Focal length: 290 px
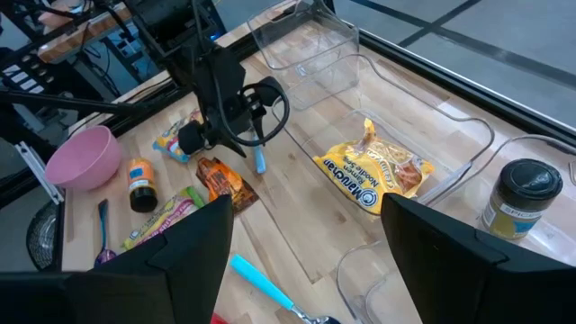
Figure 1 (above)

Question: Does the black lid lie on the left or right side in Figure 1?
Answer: right

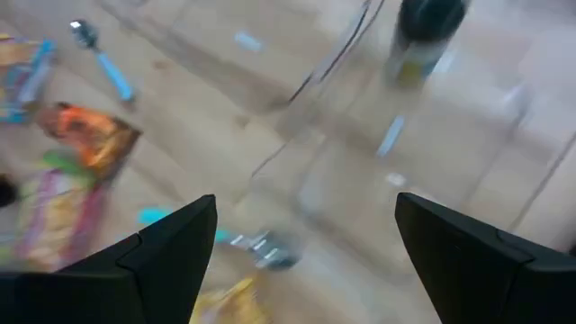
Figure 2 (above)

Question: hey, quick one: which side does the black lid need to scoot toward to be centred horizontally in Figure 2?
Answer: left

